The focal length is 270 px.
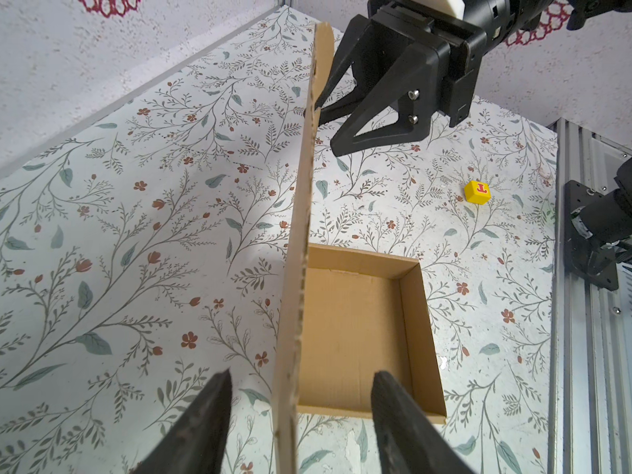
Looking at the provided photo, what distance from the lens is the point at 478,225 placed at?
421mm

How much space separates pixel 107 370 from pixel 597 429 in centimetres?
51.9

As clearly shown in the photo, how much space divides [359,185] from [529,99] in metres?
0.544

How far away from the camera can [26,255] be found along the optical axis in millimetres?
280

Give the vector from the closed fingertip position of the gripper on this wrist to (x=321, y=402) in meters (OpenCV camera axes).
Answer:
(0.009, 0.103, 0.166)

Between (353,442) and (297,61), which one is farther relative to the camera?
(297,61)

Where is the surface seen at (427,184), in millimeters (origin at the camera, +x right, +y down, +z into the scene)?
(180, -81, 441)

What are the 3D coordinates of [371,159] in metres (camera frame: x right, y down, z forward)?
(0.091, -0.121, 0.444)

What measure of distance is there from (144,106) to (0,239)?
0.248 metres

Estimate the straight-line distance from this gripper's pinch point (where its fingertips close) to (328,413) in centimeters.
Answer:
16.0

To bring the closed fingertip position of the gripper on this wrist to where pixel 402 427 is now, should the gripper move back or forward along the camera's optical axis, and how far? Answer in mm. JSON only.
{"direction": "back", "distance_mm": 25}

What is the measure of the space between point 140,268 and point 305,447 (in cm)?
24.6

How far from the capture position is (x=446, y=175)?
1.513 ft

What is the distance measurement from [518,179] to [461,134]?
0.127 metres

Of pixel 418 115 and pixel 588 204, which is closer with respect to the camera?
pixel 418 115

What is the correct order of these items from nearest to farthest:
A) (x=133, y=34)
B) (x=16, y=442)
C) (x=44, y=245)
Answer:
(x=16, y=442)
(x=44, y=245)
(x=133, y=34)

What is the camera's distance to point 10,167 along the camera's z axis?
1.112 feet

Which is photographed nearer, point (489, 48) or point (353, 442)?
point (489, 48)

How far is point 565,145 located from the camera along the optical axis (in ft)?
1.880

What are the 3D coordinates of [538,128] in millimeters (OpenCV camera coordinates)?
(479, -220, 591)

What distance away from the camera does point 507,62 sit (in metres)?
0.612

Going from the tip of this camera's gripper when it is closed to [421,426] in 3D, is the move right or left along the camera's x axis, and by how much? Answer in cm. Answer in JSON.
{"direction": "right", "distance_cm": 3.0}

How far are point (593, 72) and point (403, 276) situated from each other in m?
0.628

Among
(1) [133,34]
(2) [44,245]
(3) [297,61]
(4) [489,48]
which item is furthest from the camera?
(3) [297,61]

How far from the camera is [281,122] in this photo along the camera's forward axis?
0.445m

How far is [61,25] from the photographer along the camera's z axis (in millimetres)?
337

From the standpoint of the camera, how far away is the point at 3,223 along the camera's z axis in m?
0.291
